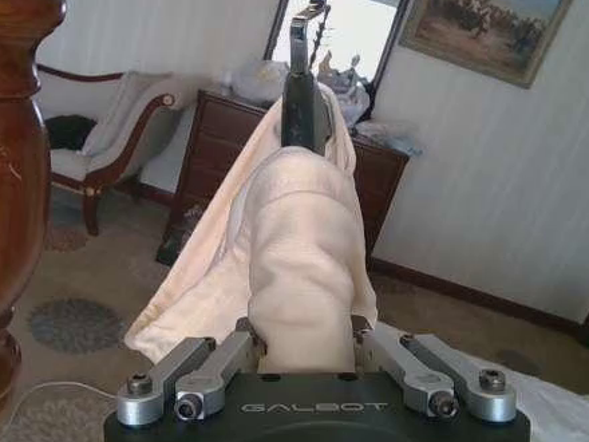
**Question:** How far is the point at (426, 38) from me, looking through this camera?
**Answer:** 3086 mm

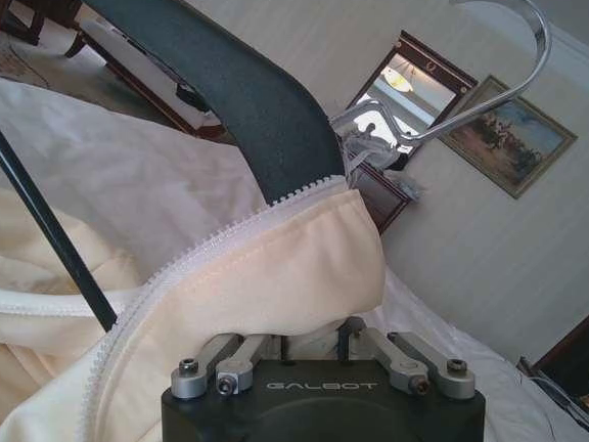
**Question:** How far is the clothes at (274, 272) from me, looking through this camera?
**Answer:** 144 mm

